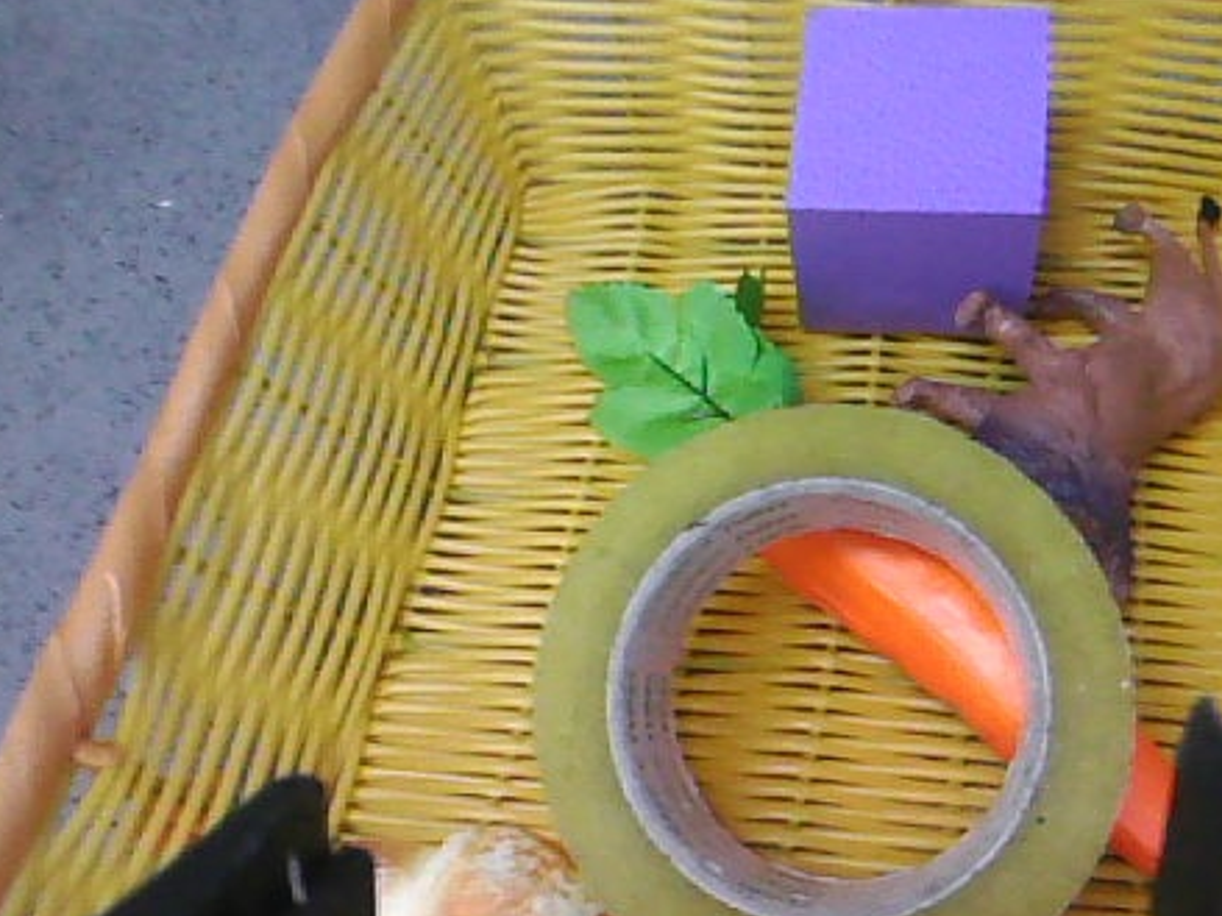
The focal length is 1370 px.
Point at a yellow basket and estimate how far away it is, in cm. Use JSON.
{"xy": [549, 104], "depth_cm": 38.6}
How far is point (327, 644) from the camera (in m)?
0.318
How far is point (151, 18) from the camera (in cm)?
47.8
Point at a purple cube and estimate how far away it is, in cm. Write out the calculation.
Location: (919, 129)
Endpoints: (914, 329), (922, 6)
Span in the image = √((922 − 914)² + (329 − 6)²) = 323 px
Actual span ≈ 7.9 cm
Distance from the camera = focal length × actual span ÷ span in the image = 1370 × 7.9 ÷ 323 = 33.5 cm
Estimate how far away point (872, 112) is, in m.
0.326
